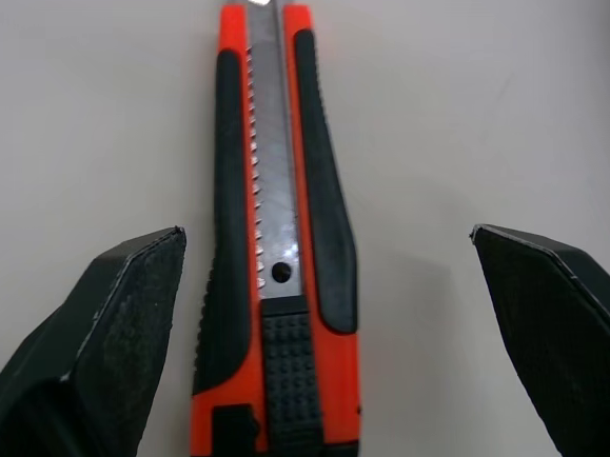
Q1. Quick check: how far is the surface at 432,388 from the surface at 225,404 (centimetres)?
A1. 4.8 centimetres

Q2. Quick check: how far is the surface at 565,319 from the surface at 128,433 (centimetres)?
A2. 7.2 centimetres

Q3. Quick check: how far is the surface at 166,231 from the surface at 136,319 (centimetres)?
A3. 2.6 centimetres

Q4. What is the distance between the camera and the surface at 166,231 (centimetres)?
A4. 9.1 centimetres

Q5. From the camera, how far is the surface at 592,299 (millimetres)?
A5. 60 millimetres

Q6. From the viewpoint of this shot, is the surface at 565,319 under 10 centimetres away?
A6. yes

